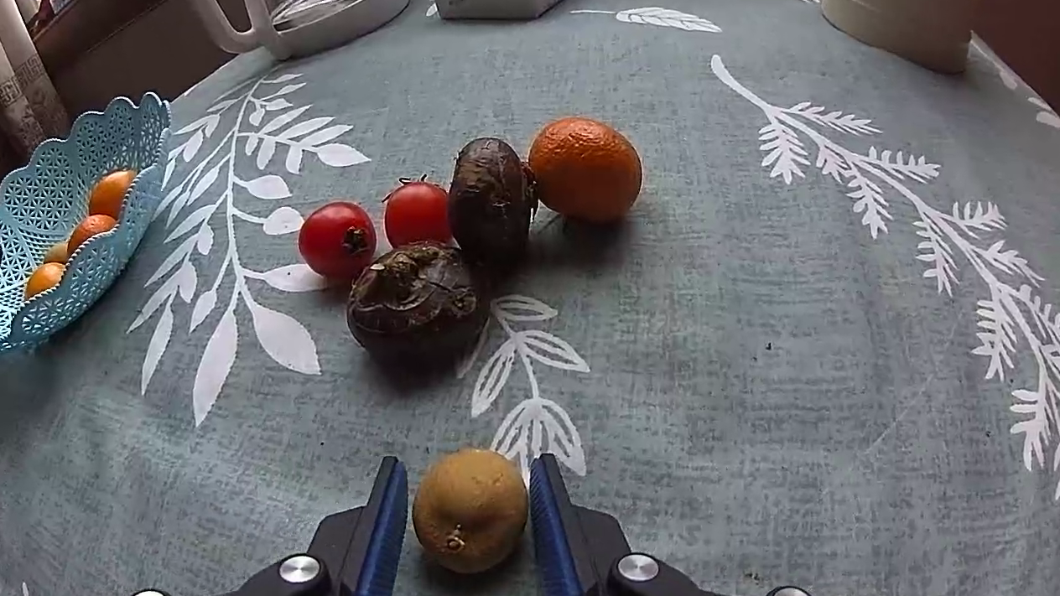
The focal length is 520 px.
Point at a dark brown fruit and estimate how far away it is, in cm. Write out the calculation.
Pixel: (414, 306)
Opposite edges: (358, 342), (473, 277)
Size in pixels = √((473 − 358)² + (342 − 277)²) = 132 px
Actual size ≈ 4.0 cm
Depth = focal length × actual size ÷ size in pixels = 520 × 4.0 ÷ 132 = 15.8 cm
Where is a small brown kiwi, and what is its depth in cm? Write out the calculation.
Pixel: (470, 506)
Opposite edges: (420, 484), (520, 534)
Size in pixels = √((520 − 420)² + (534 − 484)²) = 112 px
Actual size ≈ 2.5 cm
Depth = focal length × actual size ÷ size in pixels = 520 × 2.5 ÷ 112 = 11.6 cm
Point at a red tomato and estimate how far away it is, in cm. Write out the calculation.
Pixel: (335, 238)
Opposite edges: (310, 267), (366, 212)
Size in pixels = √((366 − 310)² + (267 − 212)²) = 78 px
Actual size ≈ 2.9 cm
Depth = focal length × actual size ÷ size in pixels = 520 × 2.9 ÷ 78 = 19.3 cm
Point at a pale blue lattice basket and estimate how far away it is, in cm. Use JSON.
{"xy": [42, 196], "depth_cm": 29.1}
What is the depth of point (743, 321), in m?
0.138
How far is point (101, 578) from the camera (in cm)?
13.1
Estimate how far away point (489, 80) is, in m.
0.258
